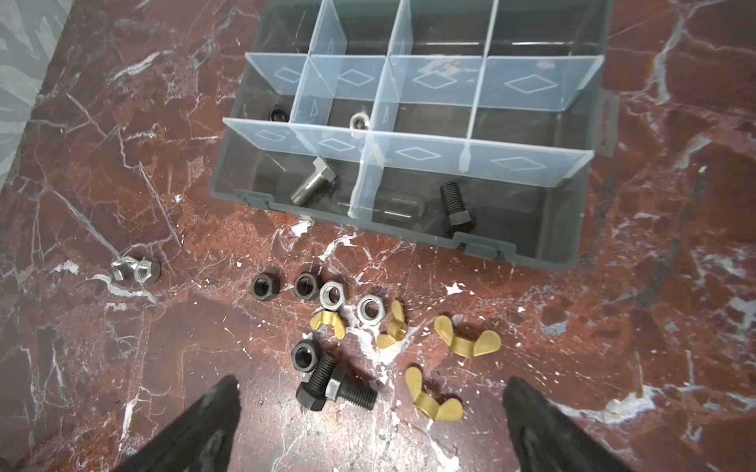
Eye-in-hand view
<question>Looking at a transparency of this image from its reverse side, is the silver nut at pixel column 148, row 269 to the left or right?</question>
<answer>right</answer>
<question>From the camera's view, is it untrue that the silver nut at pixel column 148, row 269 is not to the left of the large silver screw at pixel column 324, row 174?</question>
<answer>yes</answer>
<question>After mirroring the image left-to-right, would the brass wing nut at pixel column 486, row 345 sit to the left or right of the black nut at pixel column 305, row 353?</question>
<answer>left</answer>
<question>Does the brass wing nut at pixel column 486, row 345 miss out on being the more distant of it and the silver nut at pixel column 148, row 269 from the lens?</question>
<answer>yes</answer>
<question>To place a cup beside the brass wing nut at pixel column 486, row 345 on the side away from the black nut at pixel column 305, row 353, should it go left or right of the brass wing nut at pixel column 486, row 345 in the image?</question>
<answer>right</answer>
